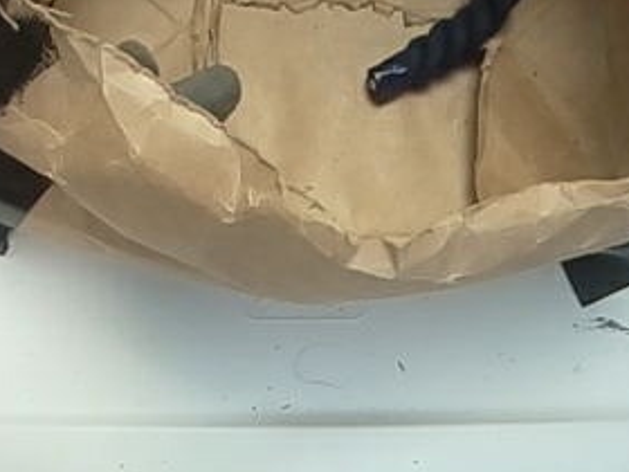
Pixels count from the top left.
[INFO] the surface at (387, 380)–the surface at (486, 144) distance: 9.4cm.
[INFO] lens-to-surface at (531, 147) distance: 29.5cm.
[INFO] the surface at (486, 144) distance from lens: 28.8cm.
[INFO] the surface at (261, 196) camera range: 16.2cm.
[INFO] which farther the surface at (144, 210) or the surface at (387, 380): The surface at (387, 380).
